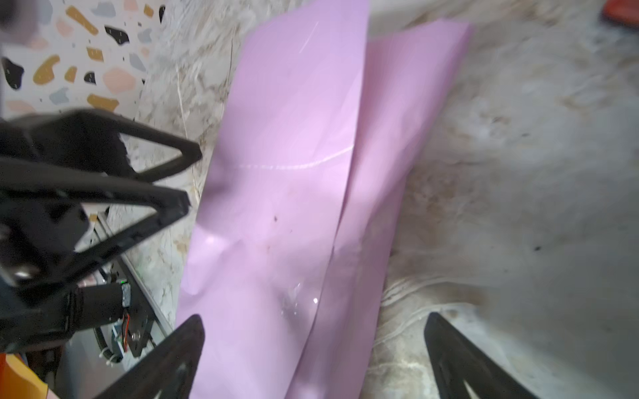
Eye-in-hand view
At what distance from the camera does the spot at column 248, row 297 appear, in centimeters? Around 12.5 centimeters.
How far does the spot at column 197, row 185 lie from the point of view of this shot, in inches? Maybe 13.0 inches.
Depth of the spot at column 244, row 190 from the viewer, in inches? That's 5.5 inches.
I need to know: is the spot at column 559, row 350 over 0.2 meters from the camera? no
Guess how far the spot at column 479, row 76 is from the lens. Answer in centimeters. It's 15.1 centimeters away.
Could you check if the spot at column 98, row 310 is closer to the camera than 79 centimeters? yes
